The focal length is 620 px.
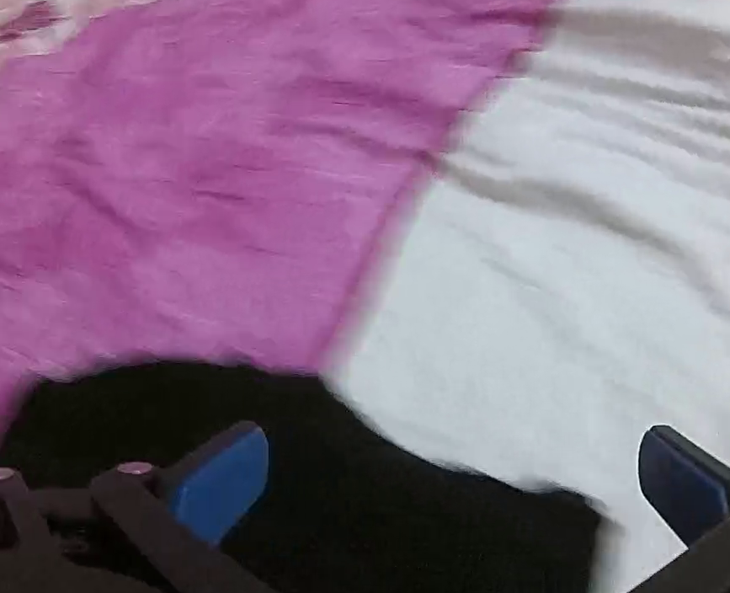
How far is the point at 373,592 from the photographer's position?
248 mm

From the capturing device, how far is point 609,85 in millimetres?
597

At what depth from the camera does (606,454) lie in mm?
332

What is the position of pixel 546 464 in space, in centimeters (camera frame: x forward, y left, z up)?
(32.6, -9.8, -9.3)

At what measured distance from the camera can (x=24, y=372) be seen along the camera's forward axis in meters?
0.318

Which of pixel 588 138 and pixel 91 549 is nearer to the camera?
pixel 91 549

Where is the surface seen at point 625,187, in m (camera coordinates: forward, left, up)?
(0.494, -0.218, 0.093)

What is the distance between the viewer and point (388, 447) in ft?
1.005

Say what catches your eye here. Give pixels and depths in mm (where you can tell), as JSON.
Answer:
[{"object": "white band", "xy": [604, 231]}, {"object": "small black garment", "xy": [317, 476]}, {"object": "bed cover", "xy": [160, 196], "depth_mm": 437}]

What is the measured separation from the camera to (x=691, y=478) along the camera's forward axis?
0.321ft

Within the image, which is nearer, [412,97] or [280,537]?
[280,537]

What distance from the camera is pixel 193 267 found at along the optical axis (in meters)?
0.396

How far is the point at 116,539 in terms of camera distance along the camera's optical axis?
0.252 ft

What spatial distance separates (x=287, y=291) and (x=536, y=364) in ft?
0.531

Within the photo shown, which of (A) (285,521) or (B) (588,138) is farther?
(B) (588,138)

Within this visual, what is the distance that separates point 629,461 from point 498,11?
0.559m

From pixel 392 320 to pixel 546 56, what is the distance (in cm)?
41.1

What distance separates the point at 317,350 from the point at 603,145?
35.0 cm
